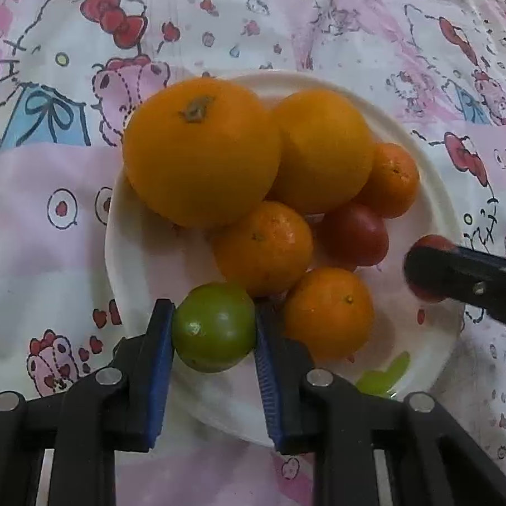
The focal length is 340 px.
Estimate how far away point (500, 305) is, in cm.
9.6
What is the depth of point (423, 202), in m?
0.185
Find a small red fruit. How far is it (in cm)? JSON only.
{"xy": [354, 236], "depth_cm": 16.0}
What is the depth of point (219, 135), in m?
0.111
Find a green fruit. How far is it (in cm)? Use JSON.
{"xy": [214, 324], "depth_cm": 10.7}
